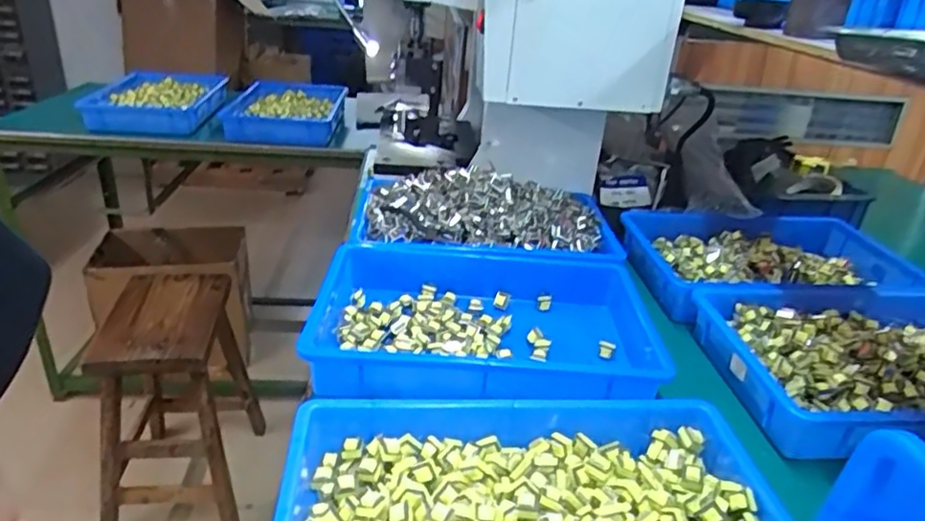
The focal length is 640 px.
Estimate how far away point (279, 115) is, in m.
1.530
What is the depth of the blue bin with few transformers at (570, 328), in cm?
73.1
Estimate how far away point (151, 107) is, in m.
1.502
